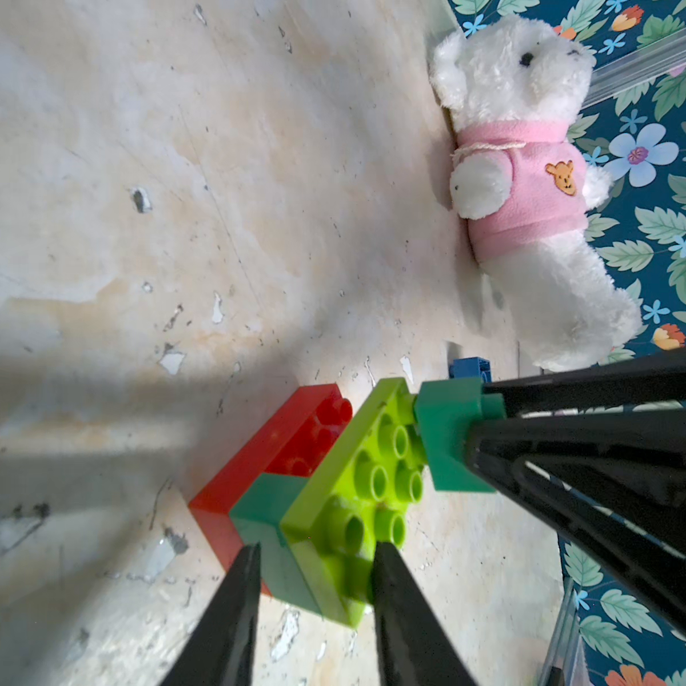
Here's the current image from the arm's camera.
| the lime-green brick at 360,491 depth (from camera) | 8.9 cm |
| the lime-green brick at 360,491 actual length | 5.2 cm |
